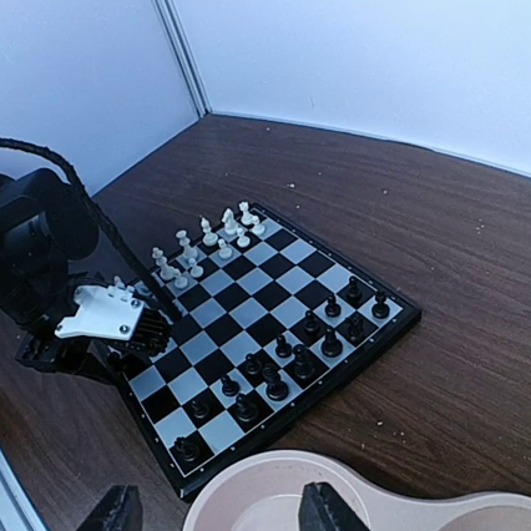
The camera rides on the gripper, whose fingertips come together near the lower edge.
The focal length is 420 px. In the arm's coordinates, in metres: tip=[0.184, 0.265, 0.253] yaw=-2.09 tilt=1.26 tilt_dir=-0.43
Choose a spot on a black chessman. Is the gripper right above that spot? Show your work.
Black chessman: at (276, 388)
Going straight down, the gripper lands: below the picture
Gap right in the picture ~ -0.013 m
Gap up in the picture ~ 0.170 m
Picture right, in the arm's axes = (cos(yaw), sin(yaw)) = (cos(-2.09), sin(-2.09)) = (-0.496, -0.868)
Picture up, in the arm's axes = (-sin(yaw), cos(yaw)) = (0.868, -0.496)
Move = gap right * picture right + gap up * picture up = -0.013 * (-0.496, -0.868) + 0.170 * (0.868, -0.496) = (0.154, -0.073) m
Target = tip + move = (0.184, 0.265) + (0.154, -0.073) = (0.338, 0.192) m
Distance to move = sqrt(0.154**2 + (-0.073)**2) = 0.170 m
Lined up (within 0.02 m)? 0.170 >= 0.02, so no
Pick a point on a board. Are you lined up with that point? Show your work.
Board: at (251, 298)
Going straight down, the gripper lands: below the picture
Gap right in the picture ~ -0.029 m
Gap up in the picture ~ 0.289 m
Picture right, in the arm's axes = (cos(yaw), sin(yaw)) = (cos(-2.09), sin(-2.09)) = (-0.496, -0.868)
Picture up, in the arm's axes = (-sin(yaw), cos(yaw)) = (0.868, -0.496)
Move = gap right * picture right + gap up * picture up = -0.029 * (-0.496, -0.868) + 0.289 * (0.868, -0.496) = (0.265, -0.118) m
Target = tip + move = (0.184, 0.265) + (0.265, -0.118) = (0.449, 0.147) m
Distance to move = sqrt(0.265**2 + (-0.118)**2) = 0.290 m
Lined up (within 0.02 m)? 0.290 >= 0.02, so no
